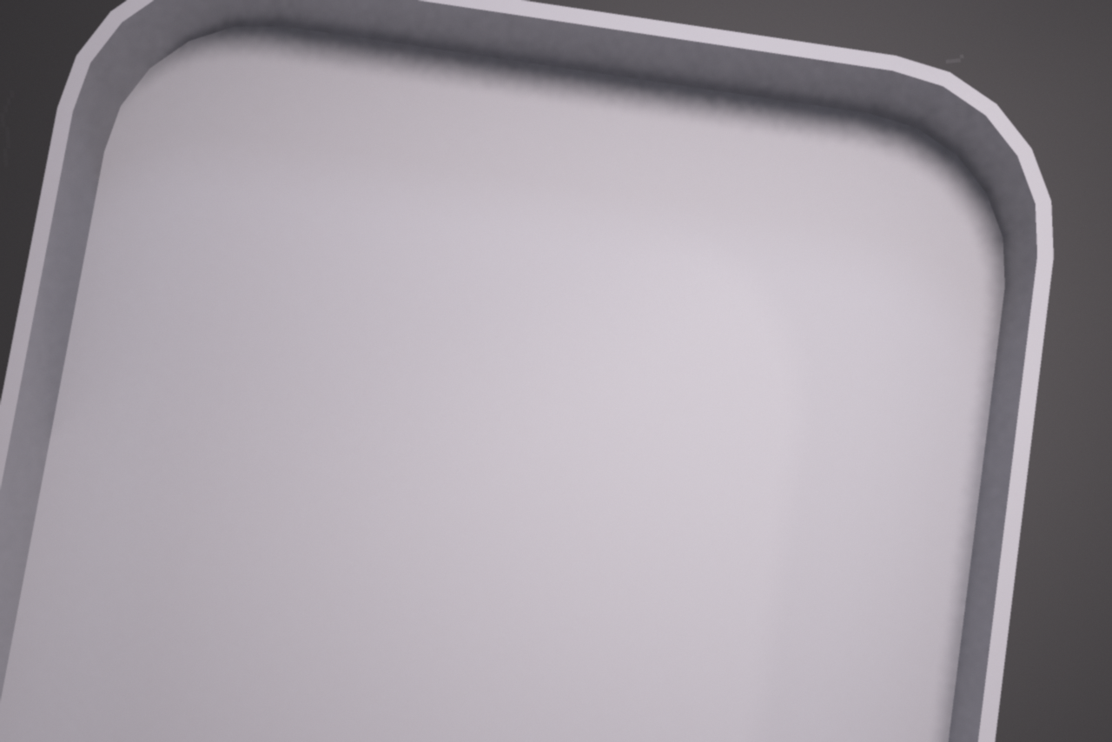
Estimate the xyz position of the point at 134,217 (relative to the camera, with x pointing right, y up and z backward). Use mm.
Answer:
(-87, 32, -464)

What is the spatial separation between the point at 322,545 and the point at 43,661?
60mm

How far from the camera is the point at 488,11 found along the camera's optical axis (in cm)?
43.9

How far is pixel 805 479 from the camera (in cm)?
45.6

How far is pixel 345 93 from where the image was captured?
46.8cm

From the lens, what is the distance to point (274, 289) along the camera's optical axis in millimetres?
462

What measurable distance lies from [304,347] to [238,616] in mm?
56

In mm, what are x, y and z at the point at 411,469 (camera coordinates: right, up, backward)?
(-29, -20, -456)

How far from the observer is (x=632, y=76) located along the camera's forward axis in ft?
1.533

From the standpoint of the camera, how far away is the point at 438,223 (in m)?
0.464

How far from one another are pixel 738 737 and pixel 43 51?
0.665 feet

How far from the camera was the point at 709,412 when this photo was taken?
0.458 meters

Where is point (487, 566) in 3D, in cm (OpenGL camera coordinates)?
(-1.4, -3.9, -45.3)

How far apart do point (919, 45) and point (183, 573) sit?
18.8 centimetres

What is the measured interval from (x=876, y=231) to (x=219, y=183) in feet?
0.447

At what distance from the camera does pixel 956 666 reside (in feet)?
1.477

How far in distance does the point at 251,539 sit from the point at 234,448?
0.062 feet

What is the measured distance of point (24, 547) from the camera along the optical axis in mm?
449
